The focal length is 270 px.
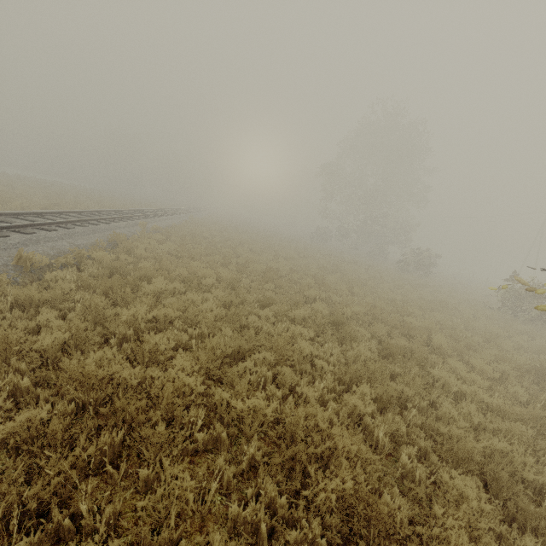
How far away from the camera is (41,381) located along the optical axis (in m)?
3.88

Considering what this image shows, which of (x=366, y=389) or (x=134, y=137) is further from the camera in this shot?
(x=134, y=137)

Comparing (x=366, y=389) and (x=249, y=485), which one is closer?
(x=249, y=485)

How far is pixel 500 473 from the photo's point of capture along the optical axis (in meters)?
3.85

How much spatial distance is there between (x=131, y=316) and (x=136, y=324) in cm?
24

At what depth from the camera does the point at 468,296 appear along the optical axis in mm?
20891

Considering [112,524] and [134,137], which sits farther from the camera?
[134,137]

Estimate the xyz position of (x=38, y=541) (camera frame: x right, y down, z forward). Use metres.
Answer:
(-1.98, 2.26, 2.30)

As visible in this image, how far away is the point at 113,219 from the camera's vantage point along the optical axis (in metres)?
15.5

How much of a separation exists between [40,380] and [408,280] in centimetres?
2315

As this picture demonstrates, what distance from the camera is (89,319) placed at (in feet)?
17.7

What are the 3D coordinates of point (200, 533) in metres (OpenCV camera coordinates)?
(-0.72, 2.60, 2.73)

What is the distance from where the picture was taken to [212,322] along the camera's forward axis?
654cm

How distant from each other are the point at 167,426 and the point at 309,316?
5.26 meters

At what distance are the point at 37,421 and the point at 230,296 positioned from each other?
506cm

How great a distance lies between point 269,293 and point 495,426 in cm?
650

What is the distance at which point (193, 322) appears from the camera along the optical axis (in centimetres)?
666

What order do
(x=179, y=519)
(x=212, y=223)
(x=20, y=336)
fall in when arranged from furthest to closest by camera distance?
(x=212, y=223) > (x=20, y=336) > (x=179, y=519)

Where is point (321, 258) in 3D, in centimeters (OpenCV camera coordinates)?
(393, -115, 2223)

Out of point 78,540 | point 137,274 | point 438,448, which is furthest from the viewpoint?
point 137,274

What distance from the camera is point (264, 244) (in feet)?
75.1
